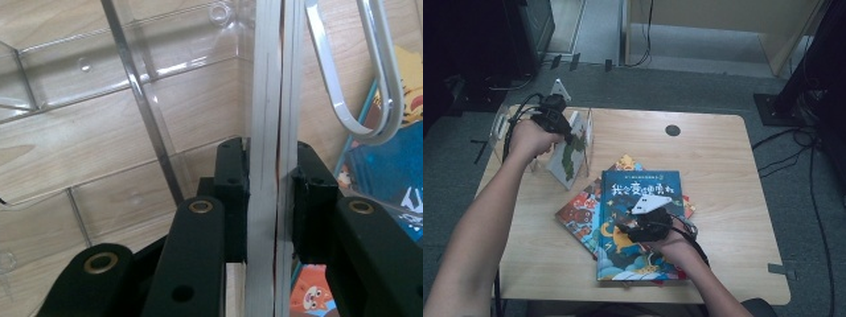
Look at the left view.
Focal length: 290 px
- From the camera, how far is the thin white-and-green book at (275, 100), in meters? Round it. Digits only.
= 0.09
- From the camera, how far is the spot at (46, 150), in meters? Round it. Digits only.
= 0.21
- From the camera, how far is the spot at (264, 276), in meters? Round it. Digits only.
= 0.09
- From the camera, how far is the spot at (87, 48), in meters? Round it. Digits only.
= 0.21
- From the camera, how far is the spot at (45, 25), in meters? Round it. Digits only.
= 0.20
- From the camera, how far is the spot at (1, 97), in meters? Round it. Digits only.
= 0.20
